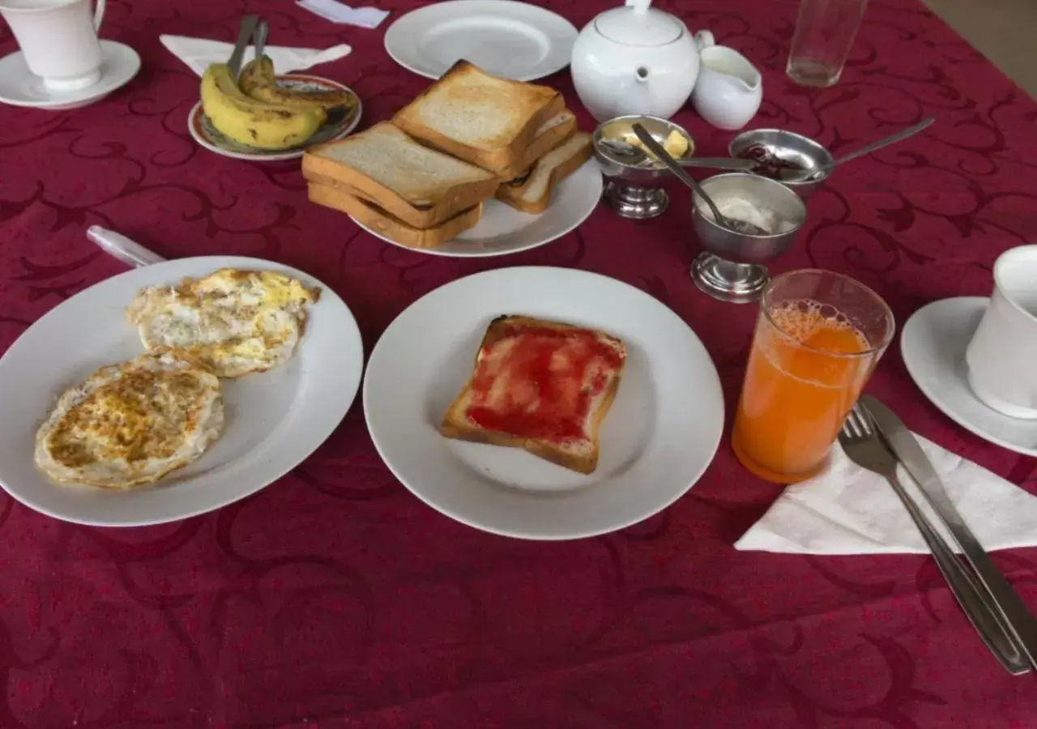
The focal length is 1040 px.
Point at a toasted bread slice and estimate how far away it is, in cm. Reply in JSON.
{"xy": [400, 175], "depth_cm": 85.4}
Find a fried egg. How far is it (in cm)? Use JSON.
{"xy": [226, 318], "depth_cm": 72.8}
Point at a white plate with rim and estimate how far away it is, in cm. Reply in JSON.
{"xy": [517, 479], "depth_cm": 66.0}
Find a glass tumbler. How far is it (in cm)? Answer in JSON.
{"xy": [806, 370], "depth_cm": 63.5}
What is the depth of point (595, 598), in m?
0.611
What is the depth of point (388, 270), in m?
0.813
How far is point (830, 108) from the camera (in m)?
1.012
